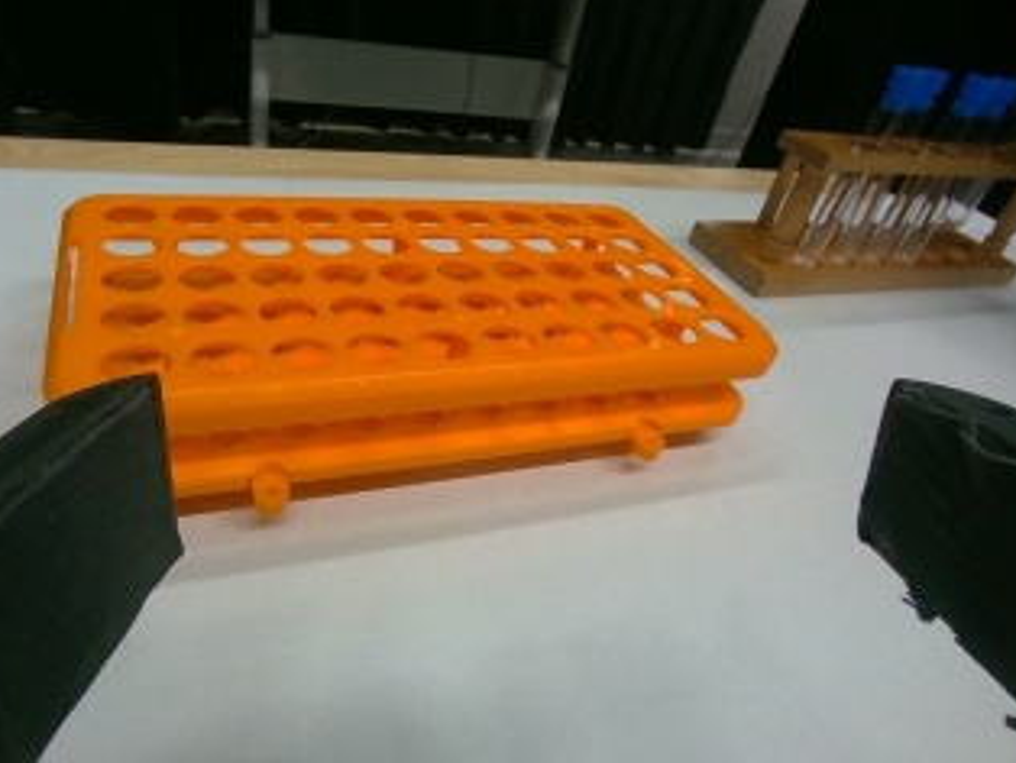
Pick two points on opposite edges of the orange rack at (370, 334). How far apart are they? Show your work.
Real span: about 23.7 cm
Edge pixels: (46, 351), (768, 362)
Span in the image = sqrt((768 - 46)^2 + (362 - 351)^2) = 722 px
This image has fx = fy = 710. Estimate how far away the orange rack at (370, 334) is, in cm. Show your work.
Distance = focal length * real span / span in the image = 710 * 23.7 / 722 = 23.3 cm
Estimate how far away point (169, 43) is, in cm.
146.7
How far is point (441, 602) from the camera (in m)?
0.204
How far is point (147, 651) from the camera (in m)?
0.177
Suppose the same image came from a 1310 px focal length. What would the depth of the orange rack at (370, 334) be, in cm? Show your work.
Distance = focal length * real span / span in the image = 1310 * 23.7 / 722 = 43.0 cm
